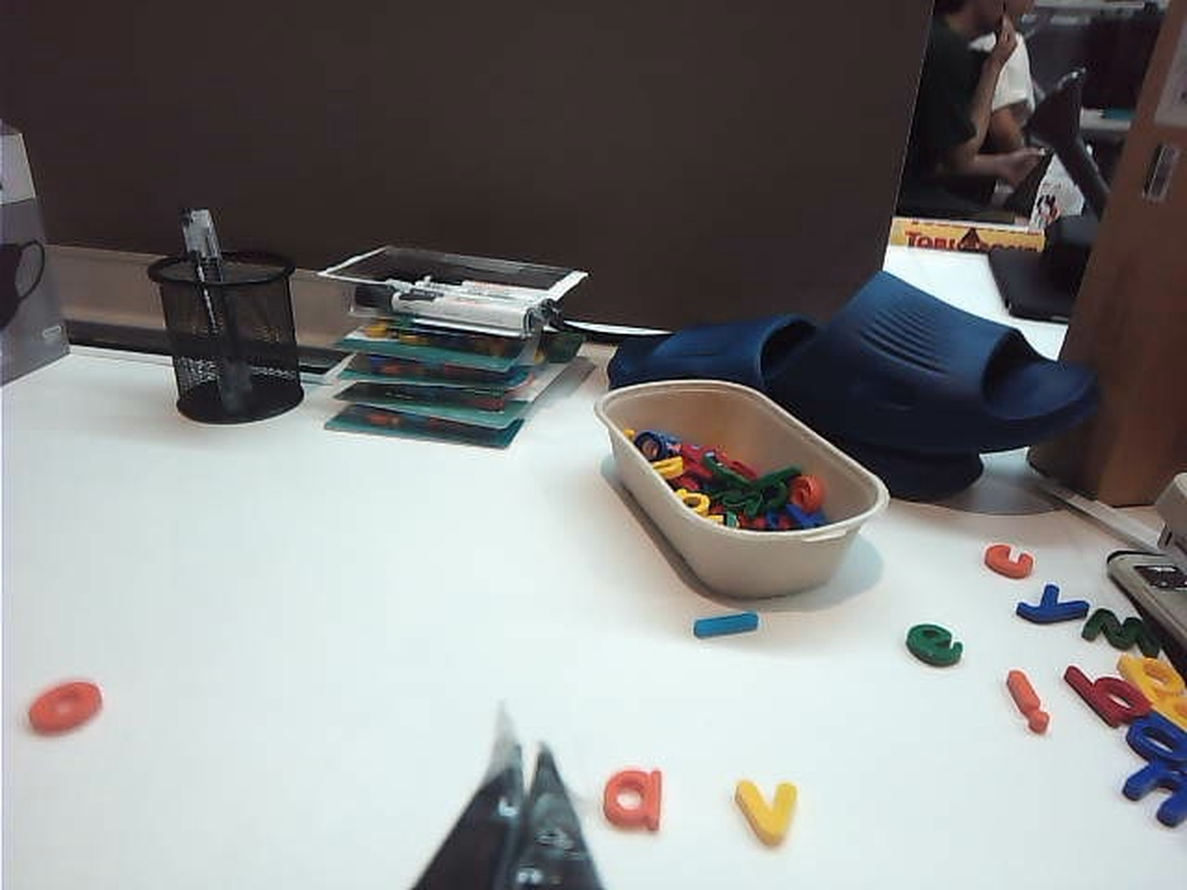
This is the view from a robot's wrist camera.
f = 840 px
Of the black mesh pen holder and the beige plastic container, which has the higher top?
black mesh pen holder
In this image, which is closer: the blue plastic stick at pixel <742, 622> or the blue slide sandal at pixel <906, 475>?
blue plastic stick
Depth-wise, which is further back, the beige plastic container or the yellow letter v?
beige plastic container
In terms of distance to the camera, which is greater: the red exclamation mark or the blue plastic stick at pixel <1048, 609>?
blue plastic stick
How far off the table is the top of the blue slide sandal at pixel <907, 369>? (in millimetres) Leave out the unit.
108
